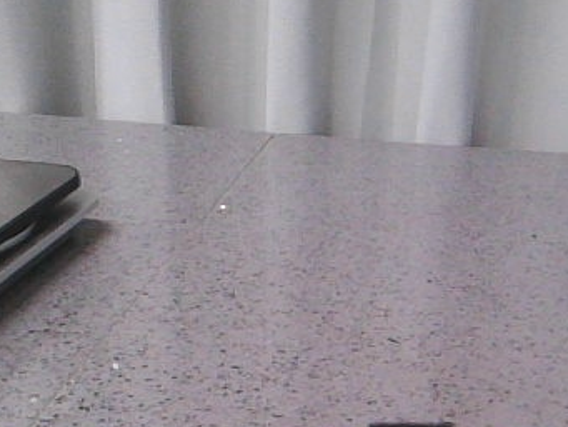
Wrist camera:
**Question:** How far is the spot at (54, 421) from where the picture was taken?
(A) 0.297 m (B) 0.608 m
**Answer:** A

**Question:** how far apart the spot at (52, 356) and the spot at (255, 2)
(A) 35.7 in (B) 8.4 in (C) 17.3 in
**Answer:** C

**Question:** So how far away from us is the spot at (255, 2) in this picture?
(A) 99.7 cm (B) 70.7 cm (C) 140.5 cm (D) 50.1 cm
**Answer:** B

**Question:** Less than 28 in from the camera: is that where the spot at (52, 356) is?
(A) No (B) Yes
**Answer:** B

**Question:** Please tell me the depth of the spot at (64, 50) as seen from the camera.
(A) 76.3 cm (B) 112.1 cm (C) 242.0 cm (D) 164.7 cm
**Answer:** A

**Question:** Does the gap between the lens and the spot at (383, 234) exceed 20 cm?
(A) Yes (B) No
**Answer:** A

